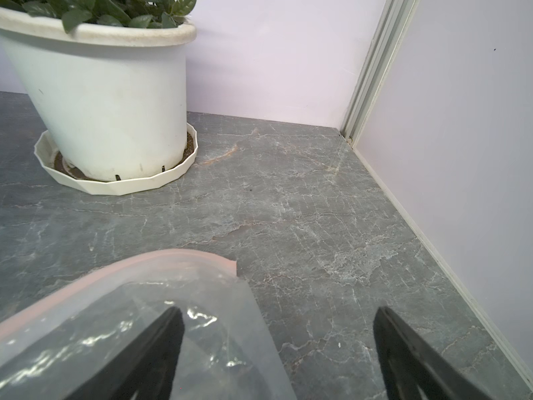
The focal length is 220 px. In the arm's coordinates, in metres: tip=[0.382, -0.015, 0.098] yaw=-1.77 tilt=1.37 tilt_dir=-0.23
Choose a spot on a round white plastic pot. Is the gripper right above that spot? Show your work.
Round white plastic pot: at (102, 77)
Where the gripper would land: (258, 383)
Error right in the image: about -0.147 m
Error up in the image: about 0.146 m
Image right, in the arm's axes = (cos(yaw), sin(yaw)) = (cos(-1.77), sin(-1.77)) = (-0.198, -0.980)
Image up, in the arm's axes = (-sin(yaw), cos(yaw)) = (0.980, -0.198)
Move = error right * image right + error up * image up = -0.147 * (-0.198, -0.980) + 0.146 * (0.980, -0.198) = (0.172, 0.115) m
Target = tip + move = (0.382, -0.015) + (0.172, 0.115) = (0.554, 0.100) m
Length of the move = sqrt(0.172^2 + 0.115^2) = 0.207 m
Lined up (within 0.02 m)? 0.207 >= 0.02, so no
